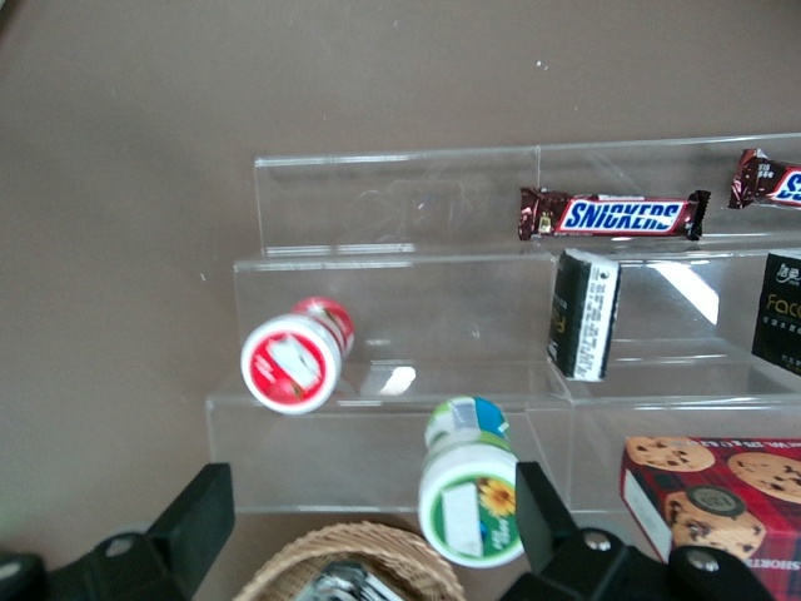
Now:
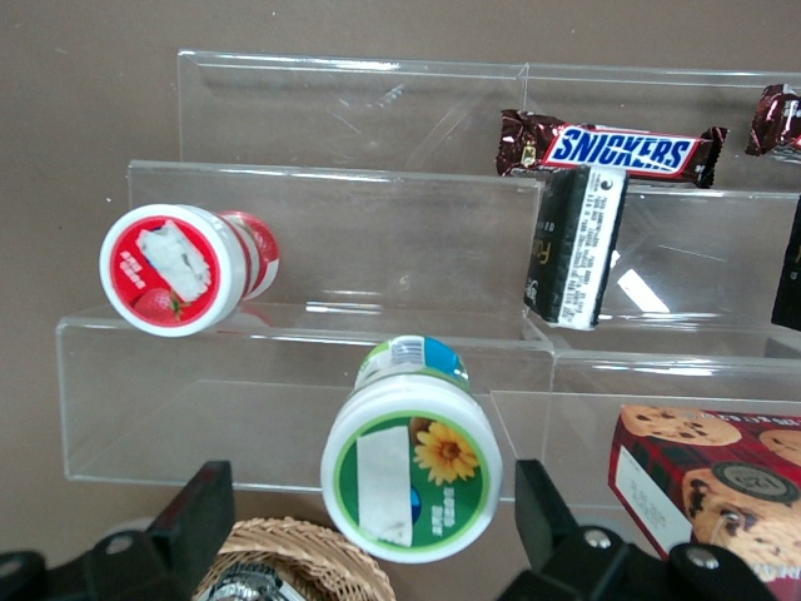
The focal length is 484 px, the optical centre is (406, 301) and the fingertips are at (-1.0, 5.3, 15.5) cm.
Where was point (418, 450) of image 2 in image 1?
[482, 497]
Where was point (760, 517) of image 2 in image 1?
[712, 528]
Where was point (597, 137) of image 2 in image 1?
[601, 206]
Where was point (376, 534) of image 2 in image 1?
[457, 550]
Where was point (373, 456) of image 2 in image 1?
[453, 503]
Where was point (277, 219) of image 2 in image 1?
[349, 300]
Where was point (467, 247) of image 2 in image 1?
[500, 309]
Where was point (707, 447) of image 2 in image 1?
[686, 473]
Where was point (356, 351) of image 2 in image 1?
[423, 409]
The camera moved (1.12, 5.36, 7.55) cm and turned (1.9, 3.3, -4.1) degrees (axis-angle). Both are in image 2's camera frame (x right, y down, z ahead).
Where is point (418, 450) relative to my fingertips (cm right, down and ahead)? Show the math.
Same point in image 1: (482, 497)
Lens distortion: small
Corrected for the turn = (482, 497) rotated by (-1.9, -3.3, 4.1) degrees = (440, 519)
Disparity in y = 519 - 450 = 69 px
Pixels from centre = 519 - 301 = 218 px
Depth = (focal length * move down - pixels from centre * move ahead) / disparity = (484 * 5.36 - 218 * 7.55) / 69 = (2594.24 - 1645.9) / 69 = 948.34 / 69 = 13.7 cm
Right of the camera = (x - centre x) * depth / focal length = (418 - 406) * 13.7 / 484 = 0.3 cm
Down from the camera = (y - centre y) * depth / focal length = (450 - 301) * 13.7 / 484 = 4.2 cm
From the fingertips = (right, down, depth) - fingertips = (0.3, 4.2, 13.7) - (-1.0, 5.3, 15.5) = (1.3, -1.1, -1.8) cm
Between the fingers? maybe
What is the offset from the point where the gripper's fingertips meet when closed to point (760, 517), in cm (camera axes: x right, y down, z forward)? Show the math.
Same point in image 1: (712, 528)
Lens distortion: small
Corrected for the turn = (712, 528) rotated by (-1.9, -3.3, 4.1) degrees = (662, 560)
Disparity in x = 662 - 760 = -98 px
Pixels from centre = 662 - 406 = 256 px
Depth = (focal length * move right - pixels from centre * move ahead) / disparity = (484 * 1.12 - 256 * 7.55) / (-98) = (542.08 - 1932.8) / (-98) = -1390.72 / (-98) = 14.2 cm
Right of the camera = (x - centre x) * depth / focal length = (760 - 406) * 14.2 / 484 = 10.4 cm
Down from the camera = (y - centre y) * depth / focal length = (517 - 301) * 14.2 / 484 = 6.3 cm
From the fingertips = (right, down, depth) - fingertips = (10.4, 6.3, 14.2) - (-1.0, 5.3, 15.5) = (11.4, 1.0, -1.3) cm
Between the fingers? no
